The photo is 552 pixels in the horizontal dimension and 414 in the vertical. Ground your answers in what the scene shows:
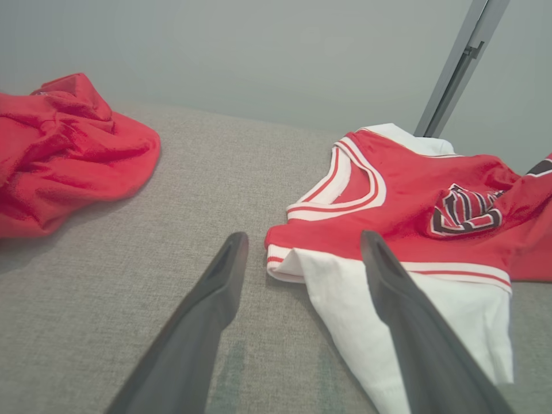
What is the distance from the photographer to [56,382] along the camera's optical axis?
132 mm

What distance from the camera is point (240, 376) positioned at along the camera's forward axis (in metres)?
0.14

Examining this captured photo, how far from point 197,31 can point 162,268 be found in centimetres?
54.5

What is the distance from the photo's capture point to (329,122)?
2.165 ft

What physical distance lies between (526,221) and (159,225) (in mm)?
291

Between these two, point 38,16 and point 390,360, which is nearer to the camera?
point 390,360

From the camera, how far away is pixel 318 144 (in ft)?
1.14

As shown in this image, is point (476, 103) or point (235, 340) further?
point (476, 103)

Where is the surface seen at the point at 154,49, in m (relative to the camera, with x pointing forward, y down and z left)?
(0.590, -0.312, 0.237)

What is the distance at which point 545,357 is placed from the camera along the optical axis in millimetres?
156

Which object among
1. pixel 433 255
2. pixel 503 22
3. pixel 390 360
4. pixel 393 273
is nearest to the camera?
pixel 393 273

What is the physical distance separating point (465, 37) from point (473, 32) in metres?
0.02

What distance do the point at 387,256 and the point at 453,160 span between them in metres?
0.30

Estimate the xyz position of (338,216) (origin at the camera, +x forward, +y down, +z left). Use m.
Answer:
(0.206, 0.007, -0.047)

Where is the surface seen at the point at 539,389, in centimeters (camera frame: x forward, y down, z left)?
(14.3, 11.2, -16.0)

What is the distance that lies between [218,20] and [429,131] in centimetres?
53.5

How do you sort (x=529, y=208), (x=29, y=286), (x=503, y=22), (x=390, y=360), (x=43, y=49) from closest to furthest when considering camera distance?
(x=390, y=360) < (x=29, y=286) < (x=529, y=208) < (x=503, y=22) < (x=43, y=49)

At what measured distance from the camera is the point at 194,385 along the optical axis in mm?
64

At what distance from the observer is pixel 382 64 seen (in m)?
0.58

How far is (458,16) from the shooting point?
51.7 cm

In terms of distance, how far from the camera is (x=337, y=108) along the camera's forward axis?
2.101 ft

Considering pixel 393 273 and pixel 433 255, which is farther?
pixel 433 255

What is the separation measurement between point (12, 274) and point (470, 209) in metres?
0.31
